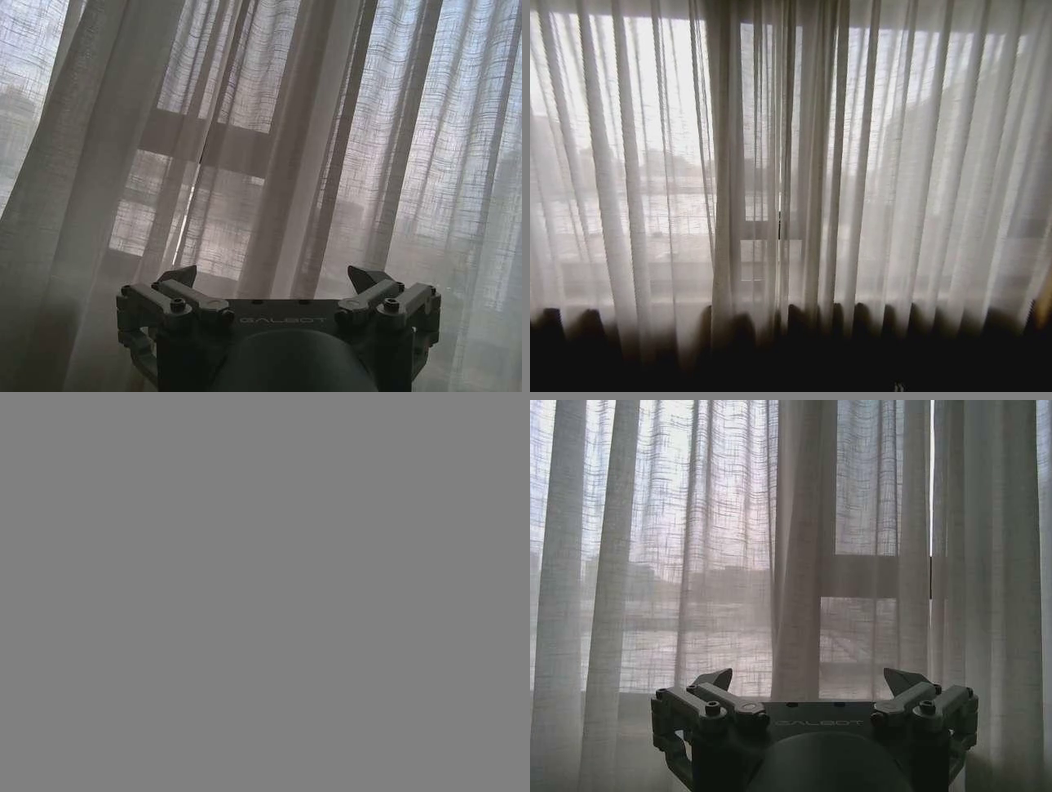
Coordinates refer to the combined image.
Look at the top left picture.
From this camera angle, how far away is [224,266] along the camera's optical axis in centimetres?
478.3

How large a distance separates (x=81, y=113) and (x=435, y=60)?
5.47 meters

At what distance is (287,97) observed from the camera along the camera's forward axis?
188.07 inches

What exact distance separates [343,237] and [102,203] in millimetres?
3673

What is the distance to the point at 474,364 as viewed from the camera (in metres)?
4.21

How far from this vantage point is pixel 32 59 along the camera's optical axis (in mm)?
4931

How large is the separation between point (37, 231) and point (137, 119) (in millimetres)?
2273

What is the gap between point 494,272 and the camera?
432.1cm

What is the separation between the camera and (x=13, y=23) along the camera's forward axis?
4.81 m

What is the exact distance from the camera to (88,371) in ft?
15.45

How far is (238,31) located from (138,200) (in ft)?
9.82

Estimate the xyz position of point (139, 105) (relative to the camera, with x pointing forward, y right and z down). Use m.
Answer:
(4.821, -1.798, -1.414)

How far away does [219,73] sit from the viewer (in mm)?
4826

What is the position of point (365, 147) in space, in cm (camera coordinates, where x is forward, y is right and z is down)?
(479.3, 164.2, -76.1)
